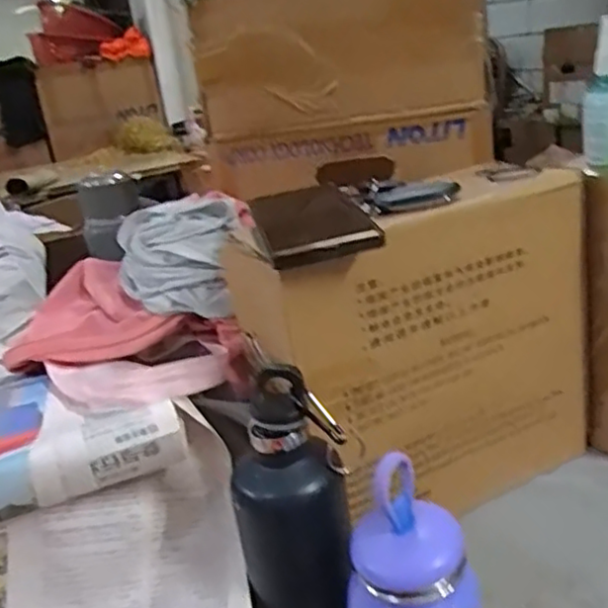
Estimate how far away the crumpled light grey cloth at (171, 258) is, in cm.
59.7
